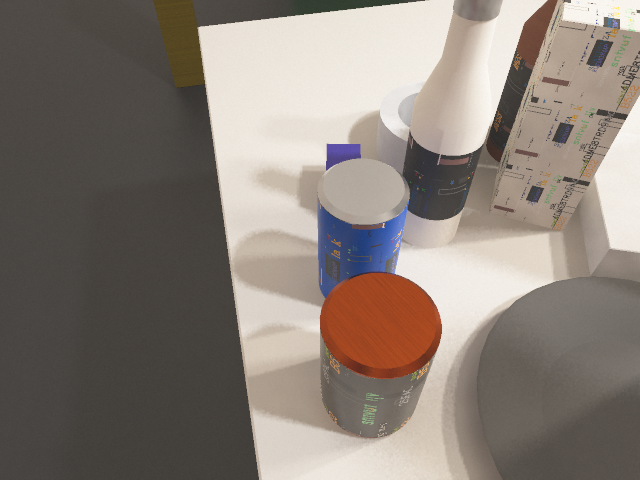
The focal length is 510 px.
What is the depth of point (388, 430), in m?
0.35
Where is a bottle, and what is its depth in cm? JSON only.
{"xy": [450, 126], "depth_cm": 37.0}
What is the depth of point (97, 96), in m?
1.66
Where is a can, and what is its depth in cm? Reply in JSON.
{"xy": [376, 351], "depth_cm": 29.0}
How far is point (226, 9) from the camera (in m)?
2.03
